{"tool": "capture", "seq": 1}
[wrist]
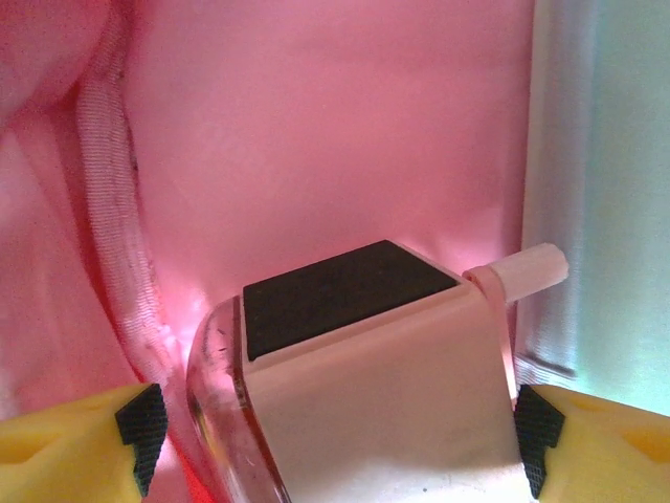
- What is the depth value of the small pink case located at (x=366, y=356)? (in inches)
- 3.3 inches
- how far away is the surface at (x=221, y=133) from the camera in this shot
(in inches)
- 5.5 inches
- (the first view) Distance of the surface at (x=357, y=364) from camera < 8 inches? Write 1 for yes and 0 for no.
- 1
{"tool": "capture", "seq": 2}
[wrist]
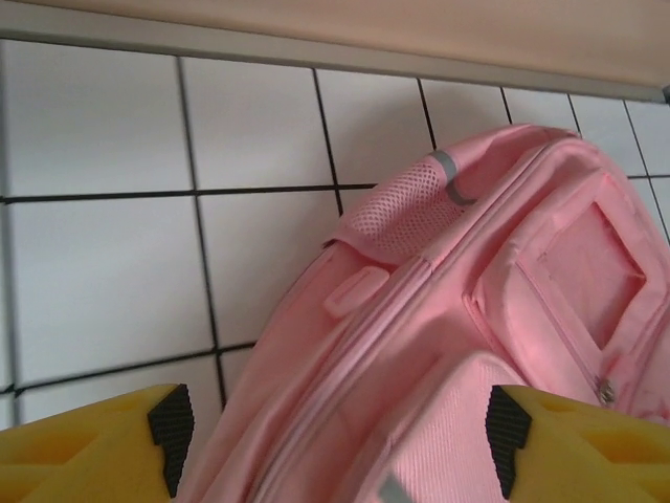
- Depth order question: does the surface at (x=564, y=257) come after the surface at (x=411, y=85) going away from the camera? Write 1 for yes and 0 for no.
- 0
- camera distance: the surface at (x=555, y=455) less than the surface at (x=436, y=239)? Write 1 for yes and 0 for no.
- 1
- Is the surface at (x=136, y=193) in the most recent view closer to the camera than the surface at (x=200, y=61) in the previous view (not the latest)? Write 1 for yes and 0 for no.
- 0
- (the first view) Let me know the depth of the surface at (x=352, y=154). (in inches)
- 5.8 inches
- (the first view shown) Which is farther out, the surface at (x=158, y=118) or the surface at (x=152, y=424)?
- the surface at (x=158, y=118)
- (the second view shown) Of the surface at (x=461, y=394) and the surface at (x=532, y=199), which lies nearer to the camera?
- the surface at (x=461, y=394)
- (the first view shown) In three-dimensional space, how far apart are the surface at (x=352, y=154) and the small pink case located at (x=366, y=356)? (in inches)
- 3.3 inches
